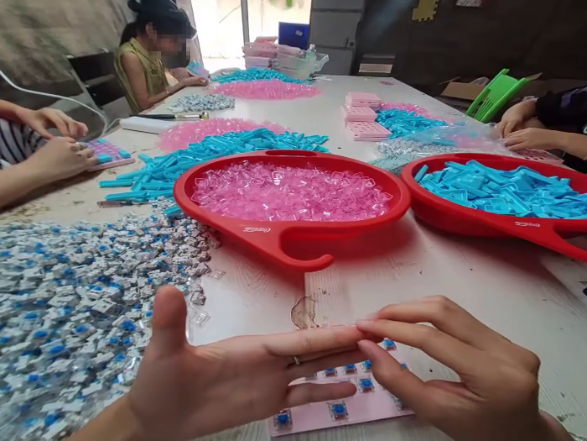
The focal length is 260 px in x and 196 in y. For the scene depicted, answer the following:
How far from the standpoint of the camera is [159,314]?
0.14 meters

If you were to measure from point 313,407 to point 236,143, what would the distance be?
1.890 ft

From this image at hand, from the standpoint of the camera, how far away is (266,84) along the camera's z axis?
4.175 ft

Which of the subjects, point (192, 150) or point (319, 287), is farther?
point (192, 150)

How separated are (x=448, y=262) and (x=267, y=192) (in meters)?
0.30

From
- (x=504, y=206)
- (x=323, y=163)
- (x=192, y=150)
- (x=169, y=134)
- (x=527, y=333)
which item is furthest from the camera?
(x=169, y=134)

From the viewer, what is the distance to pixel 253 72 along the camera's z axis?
1.55 meters

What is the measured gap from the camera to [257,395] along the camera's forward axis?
152 mm

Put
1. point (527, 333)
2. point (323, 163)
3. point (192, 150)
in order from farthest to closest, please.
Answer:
point (192, 150) > point (323, 163) > point (527, 333)

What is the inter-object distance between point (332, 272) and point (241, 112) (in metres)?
0.95

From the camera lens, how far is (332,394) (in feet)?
0.55

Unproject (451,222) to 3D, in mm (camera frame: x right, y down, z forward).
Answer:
(229, 4, 380)

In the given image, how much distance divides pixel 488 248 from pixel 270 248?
0.37 meters

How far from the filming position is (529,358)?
0.13 metres

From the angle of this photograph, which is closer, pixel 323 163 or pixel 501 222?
pixel 501 222

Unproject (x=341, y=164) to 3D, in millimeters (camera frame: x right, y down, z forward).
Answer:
(84, -129, 467)

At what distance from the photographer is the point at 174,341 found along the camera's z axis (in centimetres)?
14.5

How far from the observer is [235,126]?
715mm

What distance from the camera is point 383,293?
32.6 centimetres

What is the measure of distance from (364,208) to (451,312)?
11.24 inches

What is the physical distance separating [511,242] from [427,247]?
0.486ft

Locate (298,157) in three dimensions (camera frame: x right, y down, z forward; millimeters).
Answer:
(9, -145, 472)

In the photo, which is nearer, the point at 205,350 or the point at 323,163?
the point at 205,350
